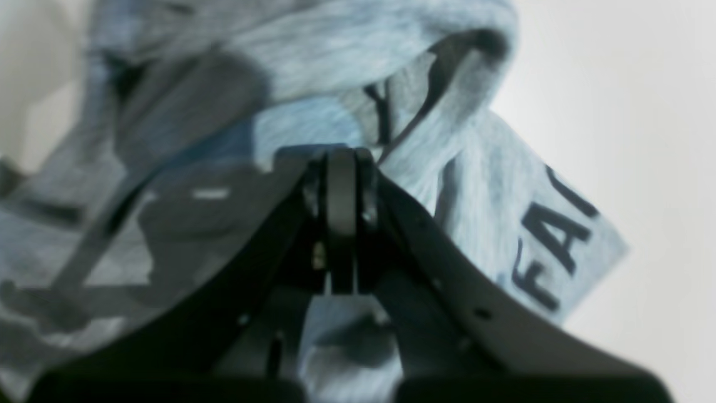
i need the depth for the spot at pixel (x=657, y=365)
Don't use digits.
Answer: Nine inches.
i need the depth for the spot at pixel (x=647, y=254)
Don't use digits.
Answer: Eight inches.
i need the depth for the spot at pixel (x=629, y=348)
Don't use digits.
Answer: Eight inches.
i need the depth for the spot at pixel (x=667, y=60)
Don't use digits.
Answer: Six inches.
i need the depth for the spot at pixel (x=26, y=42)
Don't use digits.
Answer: Five inches.
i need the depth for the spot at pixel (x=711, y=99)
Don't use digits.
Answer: Seven inches.
